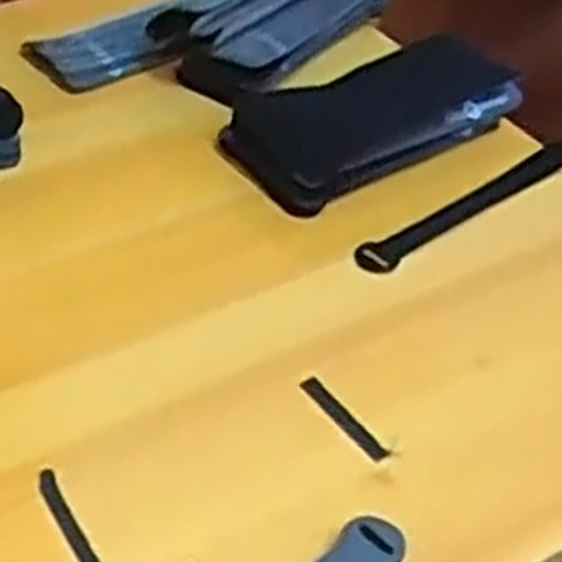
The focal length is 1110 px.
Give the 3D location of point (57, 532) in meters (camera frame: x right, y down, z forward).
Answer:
(-0.103, 0.116, 0.512)

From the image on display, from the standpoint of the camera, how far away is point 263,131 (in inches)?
27.48

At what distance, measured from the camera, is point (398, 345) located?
633 millimetres

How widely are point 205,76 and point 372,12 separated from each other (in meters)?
0.17

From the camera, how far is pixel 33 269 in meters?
0.66

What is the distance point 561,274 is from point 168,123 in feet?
0.92

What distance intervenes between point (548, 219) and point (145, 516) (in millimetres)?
335

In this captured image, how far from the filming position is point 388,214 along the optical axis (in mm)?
717

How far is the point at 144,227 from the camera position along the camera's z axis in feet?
2.27

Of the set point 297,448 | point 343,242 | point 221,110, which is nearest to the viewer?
point 297,448

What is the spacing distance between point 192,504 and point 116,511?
1.45 inches

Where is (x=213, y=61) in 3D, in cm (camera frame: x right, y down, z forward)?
(-4.8, -15.5, 77.6)

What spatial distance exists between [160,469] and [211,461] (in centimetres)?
2.7

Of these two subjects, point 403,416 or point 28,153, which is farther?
point 28,153

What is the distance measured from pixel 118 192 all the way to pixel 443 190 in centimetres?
21.4

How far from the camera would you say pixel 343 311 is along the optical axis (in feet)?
2.11

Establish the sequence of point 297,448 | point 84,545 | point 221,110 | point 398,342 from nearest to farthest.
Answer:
point 84,545 < point 297,448 < point 398,342 < point 221,110

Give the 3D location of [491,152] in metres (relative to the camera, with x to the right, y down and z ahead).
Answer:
(0.144, -0.089, 0.771)

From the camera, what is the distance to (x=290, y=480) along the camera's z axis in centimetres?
55.7

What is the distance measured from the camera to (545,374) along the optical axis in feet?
2.12

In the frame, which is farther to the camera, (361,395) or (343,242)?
(343,242)

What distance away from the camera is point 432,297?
0.66m

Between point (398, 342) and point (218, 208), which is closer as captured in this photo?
point (398, 342)
